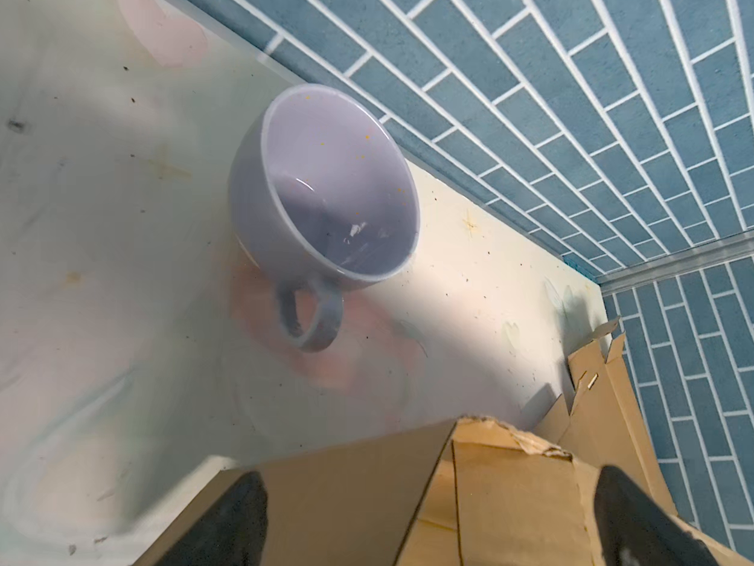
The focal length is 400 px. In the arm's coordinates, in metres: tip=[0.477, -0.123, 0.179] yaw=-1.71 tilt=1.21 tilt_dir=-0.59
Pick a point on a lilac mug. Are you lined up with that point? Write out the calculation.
Lilac mug: pixel (326, 207)
Where the gripper would land, going straight down: (147, 502)
Offset right in the picture ≈ 0.060 m
Offset up in the picture ≈ 0.181 m
Picture right, in the arm's axes = (cos(yaw), sin(yaw)) = (cos(-1.71), sin(-1.71)) = (-0.139, -0.990)
Picture up, in the arm's axes = (-sin(yaw), cos(yaw)) = (0.990, -0.139)
Move = offset right * picture right + offset up * picture up = 0.060 * (-0.139, -0.990) + 0.181 * (0.990, -0.139) = (0.171, -0.085) m
Target = tip + move = (0.477, -0.123) + (0.171, -0.085) = (0.648, -0.208) m
Distance to move = sqrt(0.171^2 + (-0.085)^2) = 0.191 m
Lined up (within 0.02 m)? 0.191 >= 0.02, so no
